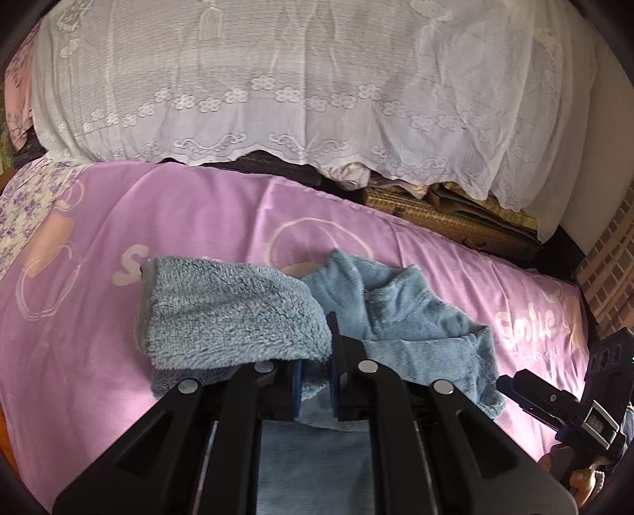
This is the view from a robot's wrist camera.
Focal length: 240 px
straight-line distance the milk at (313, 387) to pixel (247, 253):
Not visible.
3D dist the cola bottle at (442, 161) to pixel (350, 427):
No cola bottle visible.
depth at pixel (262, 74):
14.9 inches.
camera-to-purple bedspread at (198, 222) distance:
13.4 inches.
